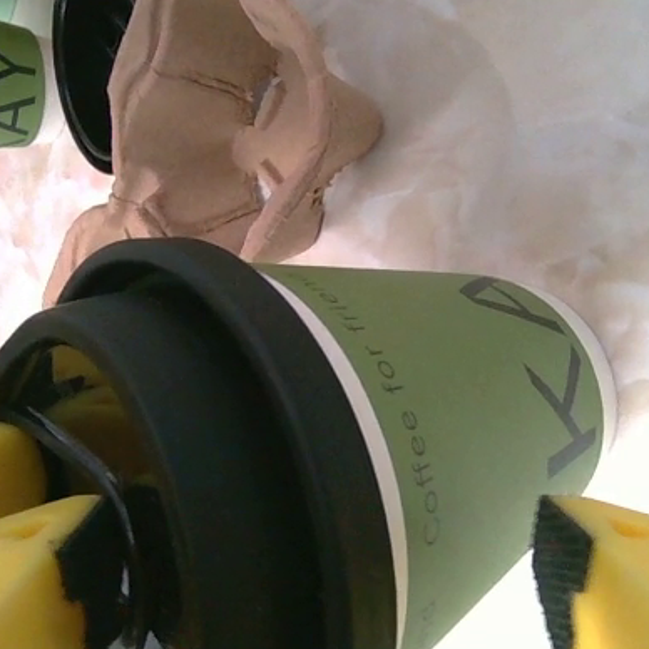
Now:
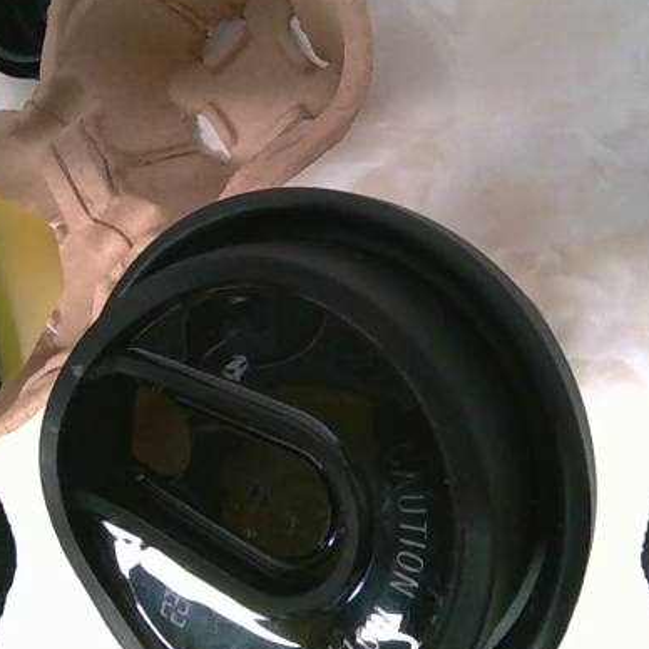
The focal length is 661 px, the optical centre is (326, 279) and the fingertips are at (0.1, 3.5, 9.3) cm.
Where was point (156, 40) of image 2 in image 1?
[203, 117]
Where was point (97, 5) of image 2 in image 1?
[143, 100]
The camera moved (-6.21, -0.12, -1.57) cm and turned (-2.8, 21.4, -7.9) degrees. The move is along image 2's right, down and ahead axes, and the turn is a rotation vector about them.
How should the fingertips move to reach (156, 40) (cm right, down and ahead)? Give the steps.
Same point in image 1: (203, 117)
Lens distortion: small
Corrected for the turn = (203, 117) rotated by (2.8, -21.4, 7.9) degrees = (-57, 17)
Disparity in x = -57 - 156 = -213 px
Pixels from centre = -57 - 326 = -383 px
Depth = (focal length · move right - pixels from centre · move ahead) / disparity = (661 · (-6.21) - (-383) · (-1.57)) / (-213) = (-4104.81 - 601.31) / (-213) = -4706.12 / (-213) = 22.1 cm
Right of the camera = (x - centre x) · depth / focal length = (156 - 326) · 22.1 / 661 = -5.7 cm
Down from the camera = (y - centre y) · depth / focal length = (40 - 279) · 22.1 / 661 = -8.0 cm
Offset = (right, down, depth) - fingertips = (-5.7, -8.0, 22.1) - (0.1, 3.5, 9.3) = (-5.8, -11.5, 12.8) cm
Would the fingertips close on that exact spot? no
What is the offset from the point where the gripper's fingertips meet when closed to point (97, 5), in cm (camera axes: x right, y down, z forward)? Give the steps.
Same point in image 1: (143, 100)
Lens distortion: small
Corrected for the turn = (143, 100) rotated by (2.8, -21.4, 7.9) degrees = (-137, -23)
Disparity in x = -137 - 97 = -234 px
Pixels from centre = -137 - 326 = -463 px
Depth = (focal length · move right - pixels from centre · move ahead) / disparity = (661 · (-6.21) - (-463) · (-1.57)) / (-234) = (-4104.81 - 726.91) / (-234) = -4831.72 / (-234) = 20.6 cm
Right of the camera = (x - centre x) · depth / focal length = (97 - 326) · 20.6 / 661 = -7.1 cm
Down from the camera = (y - centre y) · depth / focal length = (5 - 279) · 20.6 / 661 = -8.5 cm
Offset = (right, down, depth) - fingertips = (-7.1, -8.5, 20.6) - (0.1, 3.5, 9.3) = (-7.2, -12.0, 11.3) cm
Would the fingertips close on that exact spot? no
